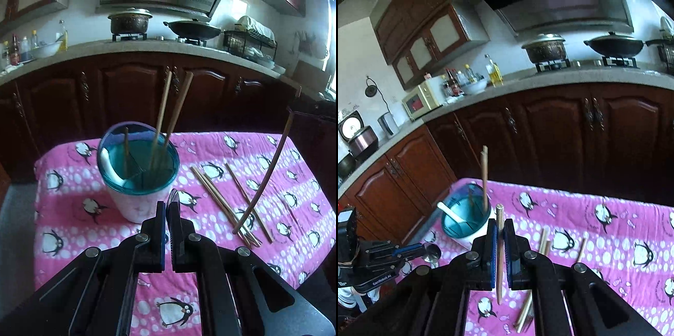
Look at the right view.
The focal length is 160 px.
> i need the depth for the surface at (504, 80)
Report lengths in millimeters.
Looks like 1025 millimeters.
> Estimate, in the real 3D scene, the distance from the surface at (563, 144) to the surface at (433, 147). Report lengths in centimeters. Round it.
Roughly 102 centimeters in a straight line.
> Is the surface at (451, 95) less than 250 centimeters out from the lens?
Yes
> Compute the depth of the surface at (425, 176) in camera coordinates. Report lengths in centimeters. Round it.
About 120 centimeters.
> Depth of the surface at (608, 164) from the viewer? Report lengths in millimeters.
Close to 690 millimeters.
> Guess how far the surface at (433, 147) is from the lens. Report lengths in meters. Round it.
It's roughly 1.25 meters from the lens.
